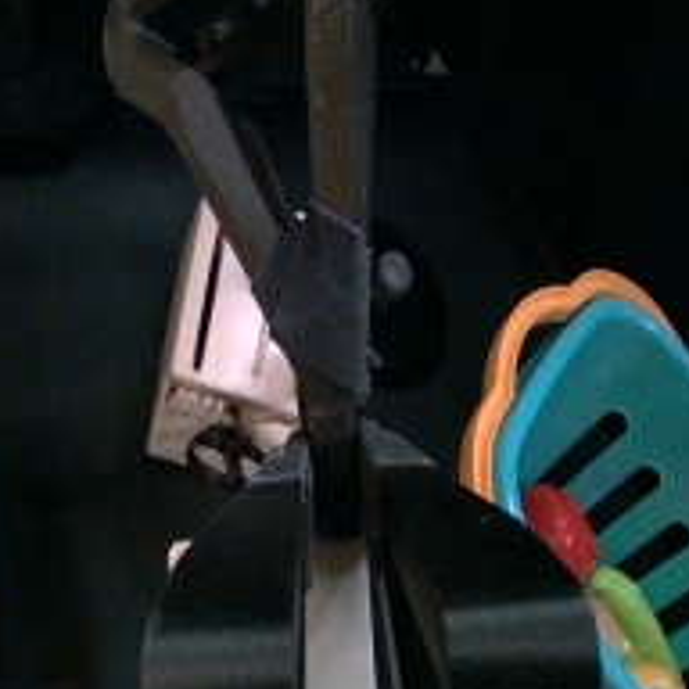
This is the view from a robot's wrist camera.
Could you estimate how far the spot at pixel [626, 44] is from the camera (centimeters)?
43.2 centimeters
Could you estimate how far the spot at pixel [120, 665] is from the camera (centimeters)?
25.3 centimeters
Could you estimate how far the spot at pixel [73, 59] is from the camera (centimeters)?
36.9 centimeters
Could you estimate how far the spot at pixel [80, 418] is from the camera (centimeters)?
29.6 centimeters
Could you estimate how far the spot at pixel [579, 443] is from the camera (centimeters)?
37.6 centimeters
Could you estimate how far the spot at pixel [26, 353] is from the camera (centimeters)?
29.9 centimeters
